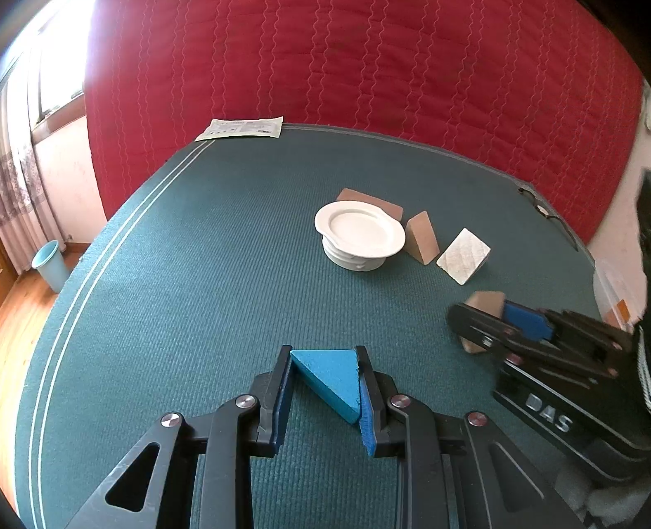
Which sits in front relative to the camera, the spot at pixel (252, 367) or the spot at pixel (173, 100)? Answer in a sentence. Between the spot at pixel (252, 367) and the spot at pixel (173, 100), the one that comes first in depth is the spot at pixel (252, 367).
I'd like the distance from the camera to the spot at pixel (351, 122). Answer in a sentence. The distance from the camera to the spot at pixel (351, 122) is 46.0 cm.
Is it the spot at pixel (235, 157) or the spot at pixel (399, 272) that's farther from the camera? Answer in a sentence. From the camera's viewpoint, the farther of the spot at pixel (235, 157) and the spot at pixel (399, 272) is the spot at pixel (235, 157).
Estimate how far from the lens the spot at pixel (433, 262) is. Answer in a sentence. From the viewpoint of this photo, the spot at pixel (433, 262) is 19.9 cm away.
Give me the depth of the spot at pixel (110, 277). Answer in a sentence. In camera coordinates, the spot at pixel (110, 277) has a depth of 14.9 cm.
